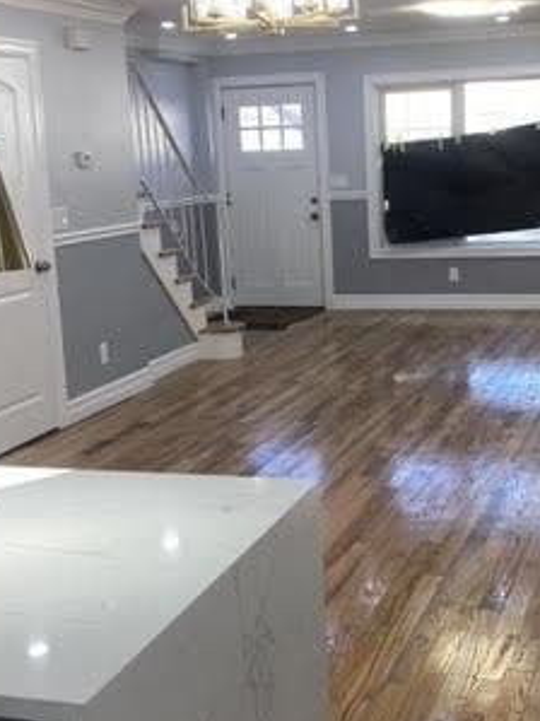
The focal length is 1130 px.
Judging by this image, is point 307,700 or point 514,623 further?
point 514,623

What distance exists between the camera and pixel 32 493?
2.20m

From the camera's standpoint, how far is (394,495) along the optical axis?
4.91 metres

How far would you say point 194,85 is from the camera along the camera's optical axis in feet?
33.4

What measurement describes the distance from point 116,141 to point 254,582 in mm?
5806

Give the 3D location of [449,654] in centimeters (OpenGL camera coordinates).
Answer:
(54, -88, -336)

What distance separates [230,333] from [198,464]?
2.87 metres

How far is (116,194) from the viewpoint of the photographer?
7288 millimetres

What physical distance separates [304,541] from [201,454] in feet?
12.2

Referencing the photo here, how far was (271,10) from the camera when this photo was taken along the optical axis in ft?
14.3

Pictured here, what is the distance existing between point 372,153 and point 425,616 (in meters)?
6.84

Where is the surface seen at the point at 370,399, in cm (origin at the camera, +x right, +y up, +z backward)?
(60, -23, -675)

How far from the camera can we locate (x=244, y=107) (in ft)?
33.6

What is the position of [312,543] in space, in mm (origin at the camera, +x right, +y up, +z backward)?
(79, -340, -2100)

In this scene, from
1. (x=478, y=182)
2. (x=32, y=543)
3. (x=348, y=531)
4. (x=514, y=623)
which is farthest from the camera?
(x=478, y=182)

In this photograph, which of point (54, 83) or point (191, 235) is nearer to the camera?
point (54, 83)

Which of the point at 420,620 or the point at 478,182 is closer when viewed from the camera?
the point at 420,620

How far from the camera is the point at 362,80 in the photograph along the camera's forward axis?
983 centimetres

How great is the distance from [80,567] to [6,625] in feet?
0.70

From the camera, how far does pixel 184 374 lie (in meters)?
7.87

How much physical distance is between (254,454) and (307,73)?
525cm

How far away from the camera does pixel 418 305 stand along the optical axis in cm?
1007

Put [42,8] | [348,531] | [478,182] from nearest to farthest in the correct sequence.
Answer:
1. [348,531]
2. [42,8]
3. [478,182]
